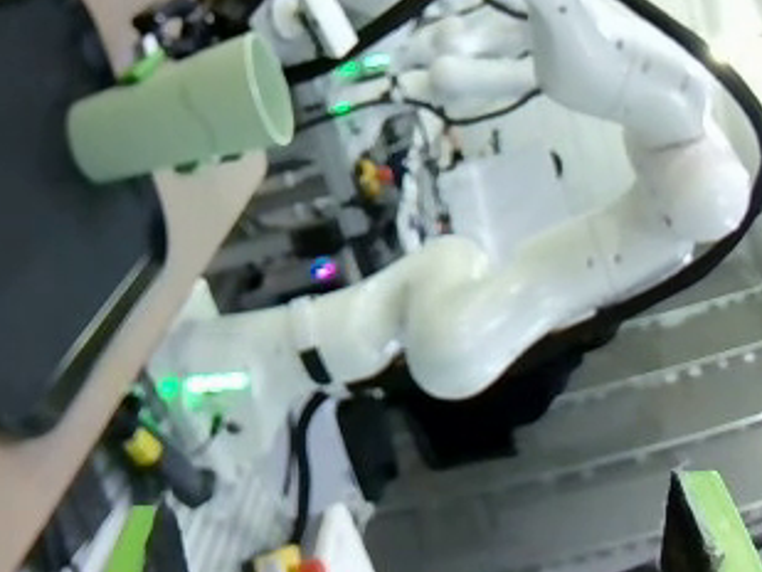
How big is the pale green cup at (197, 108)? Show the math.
True span ≈ 18.0 cm
Endpoints: (69, 145), (287, 83)
Span in the image = √((287 − 69)² + (145 − 83)²) = 227 px
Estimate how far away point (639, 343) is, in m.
4.78
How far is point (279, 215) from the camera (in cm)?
298.6
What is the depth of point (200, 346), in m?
1.09
